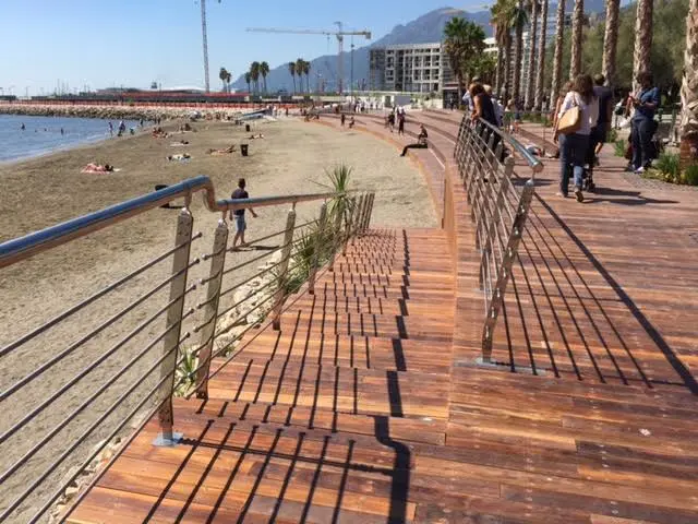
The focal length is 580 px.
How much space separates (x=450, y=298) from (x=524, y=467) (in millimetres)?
3263

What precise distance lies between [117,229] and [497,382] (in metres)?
17.7

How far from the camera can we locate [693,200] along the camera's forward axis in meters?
8.01

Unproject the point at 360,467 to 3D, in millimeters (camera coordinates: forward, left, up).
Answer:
(2443, -48, -867)

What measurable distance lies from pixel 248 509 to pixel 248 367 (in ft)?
5.55

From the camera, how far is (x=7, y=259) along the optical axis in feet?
5.35

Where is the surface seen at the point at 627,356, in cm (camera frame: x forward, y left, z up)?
(361, -174, -59)

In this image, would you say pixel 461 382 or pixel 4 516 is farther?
pixel 461 382

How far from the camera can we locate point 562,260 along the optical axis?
17.7 ft

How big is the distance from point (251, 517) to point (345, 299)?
3685mm

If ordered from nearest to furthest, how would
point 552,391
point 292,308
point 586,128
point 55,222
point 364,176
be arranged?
point 552,391
point 292,308
point 586,128
point 55,222
point 364,176

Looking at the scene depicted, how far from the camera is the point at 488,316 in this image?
3.59 metres

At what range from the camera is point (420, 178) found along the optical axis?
2372cm

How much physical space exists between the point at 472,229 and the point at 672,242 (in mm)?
2021

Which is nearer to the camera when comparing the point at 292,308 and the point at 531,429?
the point at 531,429

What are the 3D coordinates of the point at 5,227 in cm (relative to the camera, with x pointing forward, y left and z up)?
(2030, 1201, 120)

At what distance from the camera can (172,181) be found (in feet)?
99.3

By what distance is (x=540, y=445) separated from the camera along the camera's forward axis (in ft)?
8.71

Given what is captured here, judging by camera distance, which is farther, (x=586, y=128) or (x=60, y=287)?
(x=60, y=287)

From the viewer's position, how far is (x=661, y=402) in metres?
3.08

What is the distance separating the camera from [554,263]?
531 centimetres

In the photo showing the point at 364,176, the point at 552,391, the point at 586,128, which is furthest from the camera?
the point at 364,176

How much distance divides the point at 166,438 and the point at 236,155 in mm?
38815
